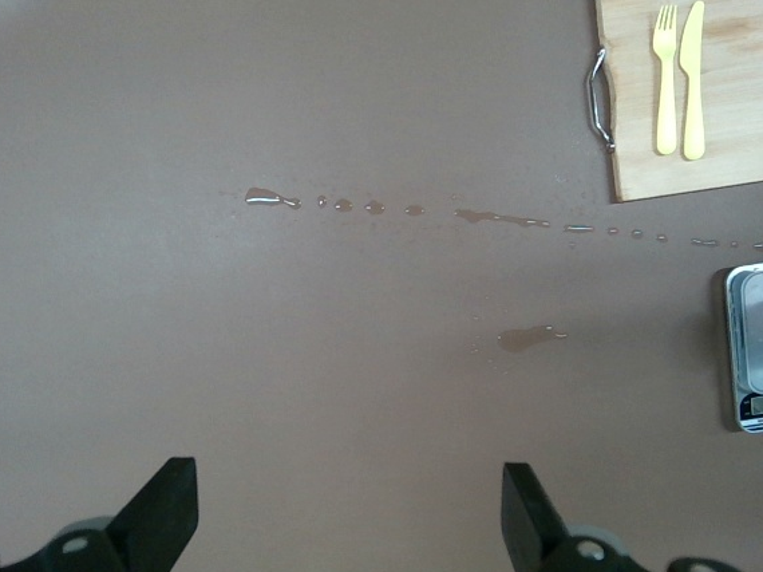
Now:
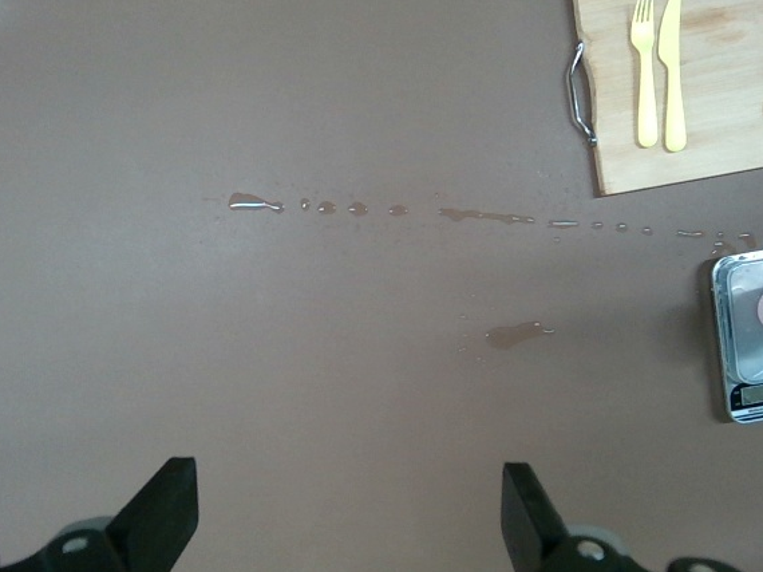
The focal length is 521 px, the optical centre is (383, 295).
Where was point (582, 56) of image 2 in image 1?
[604, 62]
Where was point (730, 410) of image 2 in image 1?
[739, 419]
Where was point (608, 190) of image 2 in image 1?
[625, 197]
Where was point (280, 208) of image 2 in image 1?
[296, 204]
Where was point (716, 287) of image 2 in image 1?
[730, 296]
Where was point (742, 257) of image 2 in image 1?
[756, 268]
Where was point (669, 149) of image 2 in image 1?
[688, 157]
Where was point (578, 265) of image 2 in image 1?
[593, 271]
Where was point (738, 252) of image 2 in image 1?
[752, 262]
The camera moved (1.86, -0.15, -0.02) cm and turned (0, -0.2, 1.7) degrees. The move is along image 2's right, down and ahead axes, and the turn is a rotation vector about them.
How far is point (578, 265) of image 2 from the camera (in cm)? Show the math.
Match in image 1: (593, 271)
Lens distortion: small
Corrected for the turn = (593, 271) rotated by (0, 0.2, -1.7) degrees = (594, 265)
Shift in x = 594 - 578 = 16 px
Pixels from centre = 594 - 383 = 211 px
Depth = (focal length · move right - pixels from centre · move ahead) / shift = (521 · 1.86 - 211 · (-0.02)) / 16 = (969.06 - (-4.22)) / 16 = 973.28 / 16 = 60.8 cm
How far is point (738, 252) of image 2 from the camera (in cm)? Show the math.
Match in image 1: (752, 262)
Lens distortion: small
Corrected for the turn = (752, 262) rotated by (0, 0.2, -1.7) degrees = (754, 251)
Shift in x = 754 - 738 = 16 px
Pixels from centre = 754 - 383 = 371 px
Depth = (focal length · move right - pixels from centre · move ahead) / shift = (521 · 1.86 - 371 · (-0.02)) / 16 = (969.06 - (-7.42)) / 16 = 976.48 / 16 = 61.0 cm
